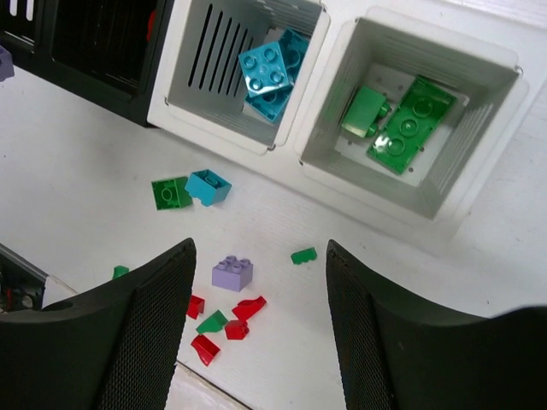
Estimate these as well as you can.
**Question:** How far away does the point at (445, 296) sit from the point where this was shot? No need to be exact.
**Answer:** around 29 centimetres

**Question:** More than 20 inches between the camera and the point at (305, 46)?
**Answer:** no

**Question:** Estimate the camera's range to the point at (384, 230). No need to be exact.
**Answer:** around 17 centimetres

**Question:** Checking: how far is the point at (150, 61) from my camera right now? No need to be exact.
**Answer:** around 20 centimetres

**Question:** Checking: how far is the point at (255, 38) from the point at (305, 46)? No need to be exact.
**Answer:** around 4 centimetres

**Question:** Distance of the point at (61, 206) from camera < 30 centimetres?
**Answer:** no

